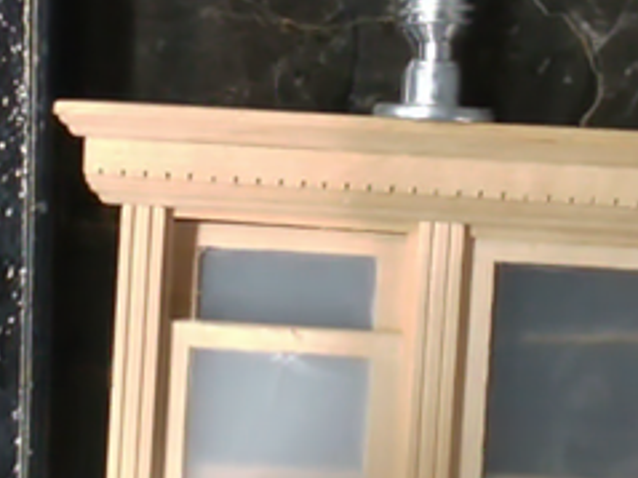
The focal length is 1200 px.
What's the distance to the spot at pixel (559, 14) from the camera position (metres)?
0.263 m.
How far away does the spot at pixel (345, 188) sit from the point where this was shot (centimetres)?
24.9 cm.
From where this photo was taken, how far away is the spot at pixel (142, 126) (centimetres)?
24.4 cm.
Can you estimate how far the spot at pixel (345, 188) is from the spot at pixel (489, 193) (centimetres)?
3.0 cm.
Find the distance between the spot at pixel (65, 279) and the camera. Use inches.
10.5 in.
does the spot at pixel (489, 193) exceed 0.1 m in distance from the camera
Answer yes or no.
Yes.
